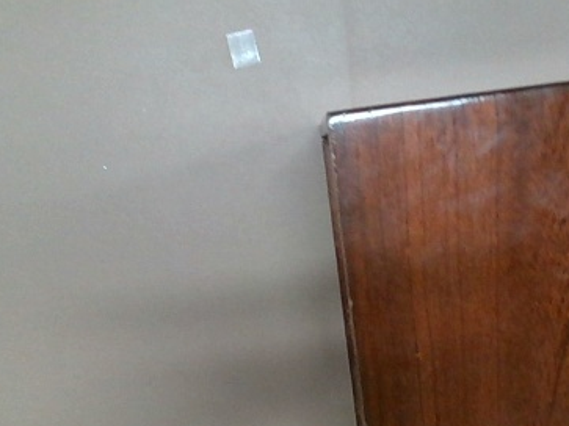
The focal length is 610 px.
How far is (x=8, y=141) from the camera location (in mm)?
566

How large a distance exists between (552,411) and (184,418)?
14.03 inches

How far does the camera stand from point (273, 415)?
587 mm

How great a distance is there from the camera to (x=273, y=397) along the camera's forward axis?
585 mm

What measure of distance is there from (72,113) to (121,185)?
3.05 inches

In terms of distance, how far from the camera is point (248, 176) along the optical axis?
0.564 metres

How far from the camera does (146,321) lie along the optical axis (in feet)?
1.904

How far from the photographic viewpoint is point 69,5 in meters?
0.552

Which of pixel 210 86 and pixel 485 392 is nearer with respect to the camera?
pixel 485 392

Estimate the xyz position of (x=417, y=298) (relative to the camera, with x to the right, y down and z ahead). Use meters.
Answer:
(0.080, 0.051, 0.361)

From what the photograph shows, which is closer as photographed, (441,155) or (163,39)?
(441,155)

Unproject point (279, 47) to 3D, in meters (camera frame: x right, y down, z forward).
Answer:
(-0.004, -0.146, 0.552)

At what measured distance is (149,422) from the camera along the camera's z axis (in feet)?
1.937

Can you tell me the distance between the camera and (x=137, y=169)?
0.566 meters

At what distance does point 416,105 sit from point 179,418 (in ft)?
1.309

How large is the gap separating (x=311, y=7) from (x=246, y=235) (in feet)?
0.696

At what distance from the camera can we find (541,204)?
13.93 inches

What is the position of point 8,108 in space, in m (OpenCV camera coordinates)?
(-0.251, -0.094, 0.563)

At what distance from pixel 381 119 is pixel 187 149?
0.256m

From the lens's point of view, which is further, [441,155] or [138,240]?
[138,240]

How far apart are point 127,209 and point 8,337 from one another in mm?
175
